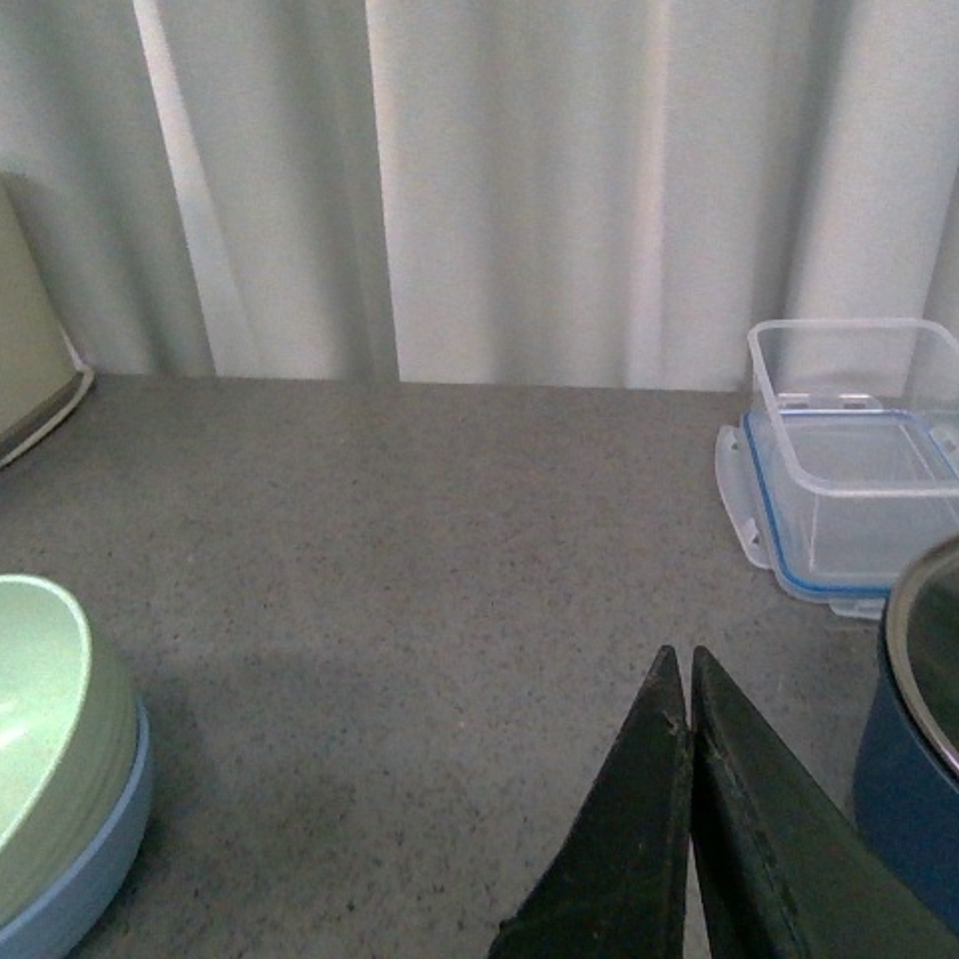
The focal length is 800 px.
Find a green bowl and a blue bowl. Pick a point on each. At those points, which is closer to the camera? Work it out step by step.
Green bowl: at (44, 688), depth ≈ 29.1 cm
Blue bowl: at (66, 910), depth ≈ 22.7 cm
Comparison: 22.7 < 29.1
Closer to the camera: blue bowl
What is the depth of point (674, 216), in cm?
54.1
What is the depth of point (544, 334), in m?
0.635
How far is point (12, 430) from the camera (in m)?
0.529
